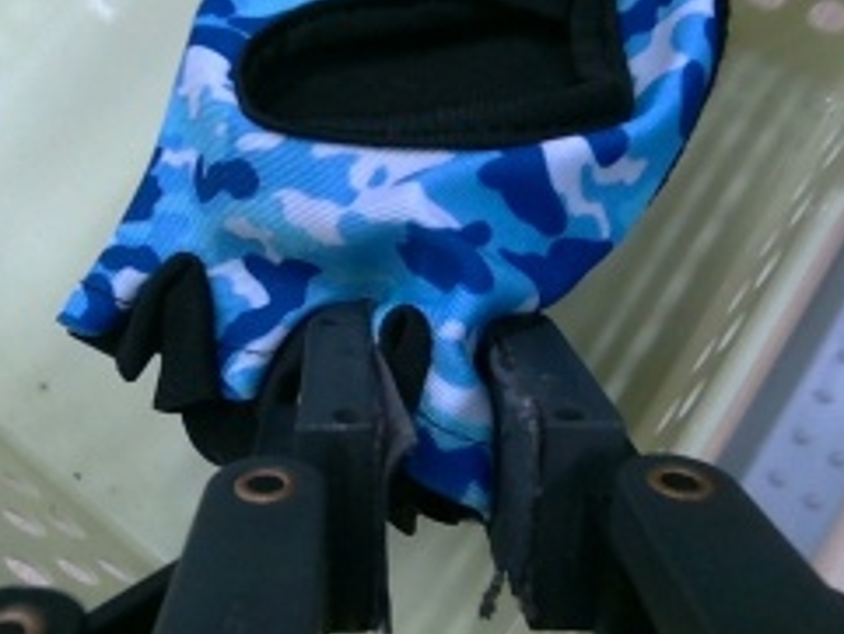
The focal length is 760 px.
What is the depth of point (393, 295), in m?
0.097
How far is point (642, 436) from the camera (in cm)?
16.7
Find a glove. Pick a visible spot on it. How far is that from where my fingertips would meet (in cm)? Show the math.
Where the fingertips would meet: pixel (429, 359), depth ≈ 11.4 cm
Glove: pixel (443, 82), depth ≈ 9.5 cm
Ahead = object depth - fingertip depth = 9.5 - 11.4 = -1.9 cm
Right of the fingertips ≈ 0.0 cm
Down from the fingertips ≈ -3.6 cm
Distance = √(ahead² + right² + down²) = √((-1.9)² + 0.0² + (-3.6)²) = 4.1 cm
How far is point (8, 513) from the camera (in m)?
0.145
